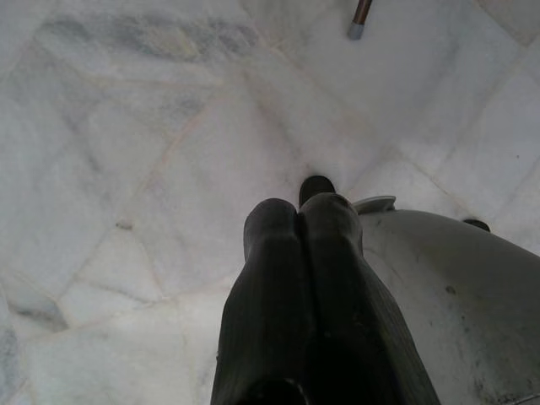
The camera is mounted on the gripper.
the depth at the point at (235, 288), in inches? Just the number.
2.8
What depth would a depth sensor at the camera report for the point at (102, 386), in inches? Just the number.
26.1
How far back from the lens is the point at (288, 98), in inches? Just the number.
23.9
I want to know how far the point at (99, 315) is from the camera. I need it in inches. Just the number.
25.6
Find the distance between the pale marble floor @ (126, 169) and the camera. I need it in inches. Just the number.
24.6
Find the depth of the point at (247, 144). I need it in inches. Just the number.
24.2
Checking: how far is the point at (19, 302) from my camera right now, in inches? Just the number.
25.6
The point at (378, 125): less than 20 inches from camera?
no
